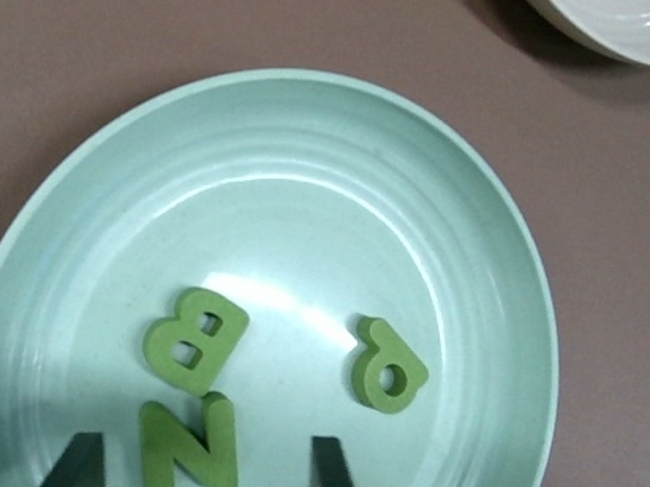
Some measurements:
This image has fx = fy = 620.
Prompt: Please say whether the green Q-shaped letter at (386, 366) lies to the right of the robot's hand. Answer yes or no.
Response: yes

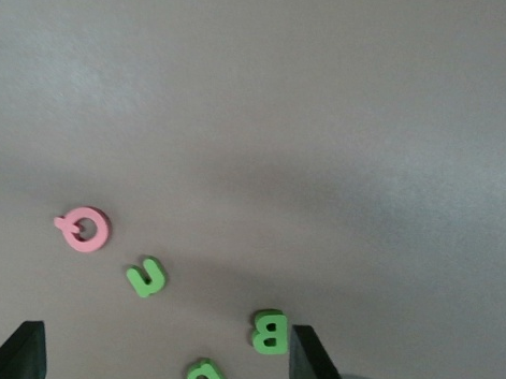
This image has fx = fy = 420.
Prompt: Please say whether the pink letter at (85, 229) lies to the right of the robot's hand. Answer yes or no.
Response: no

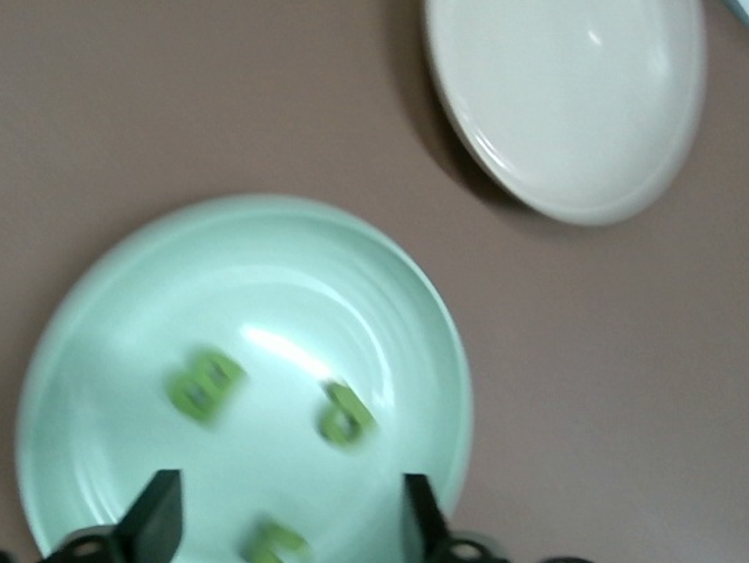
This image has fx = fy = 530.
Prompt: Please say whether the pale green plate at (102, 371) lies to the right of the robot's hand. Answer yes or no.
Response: no

